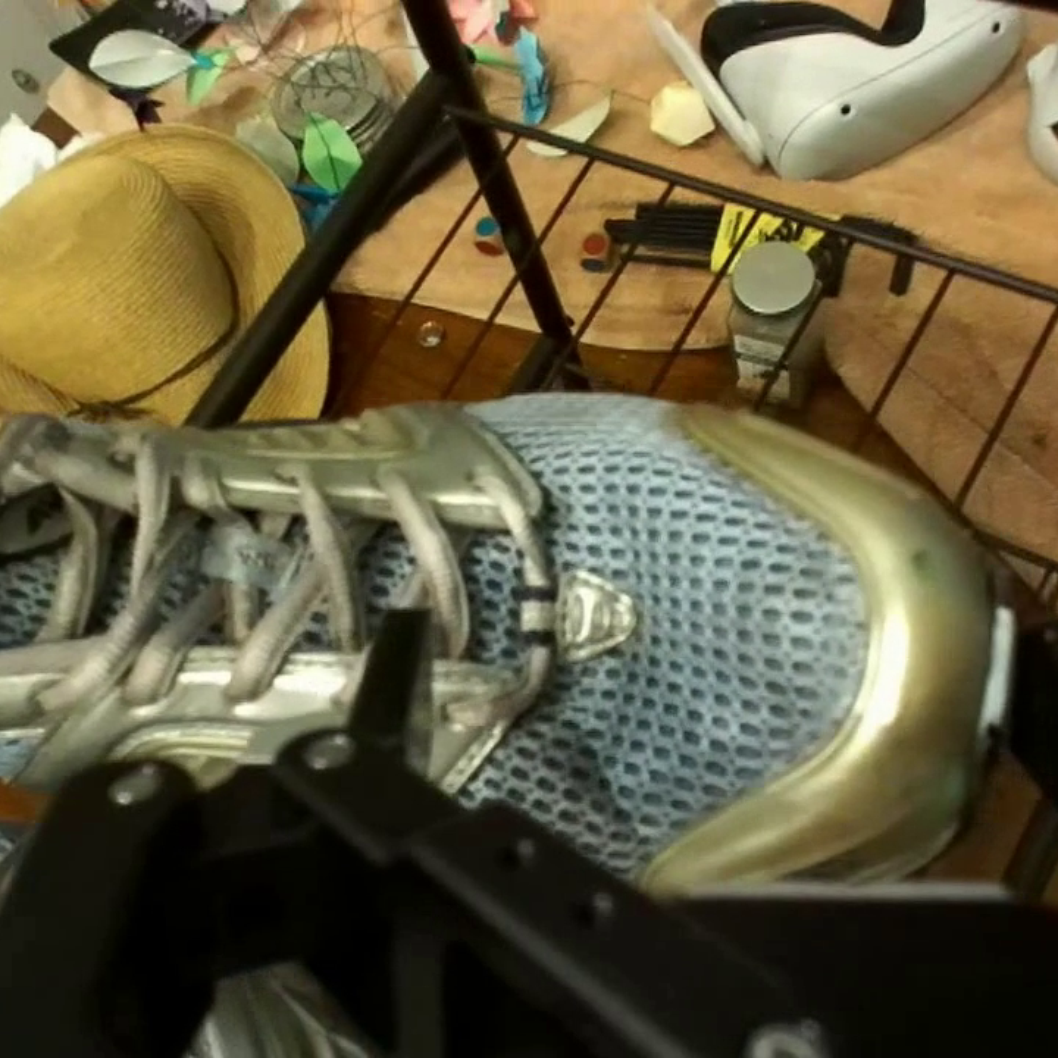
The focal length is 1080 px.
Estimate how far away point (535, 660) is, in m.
0.17
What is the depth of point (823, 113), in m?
0.61
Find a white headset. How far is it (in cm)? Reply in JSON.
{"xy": [888, 87], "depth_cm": 60.4}
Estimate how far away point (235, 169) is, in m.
0.75
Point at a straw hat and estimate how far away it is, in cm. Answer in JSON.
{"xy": [110, 281], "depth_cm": 66.2}
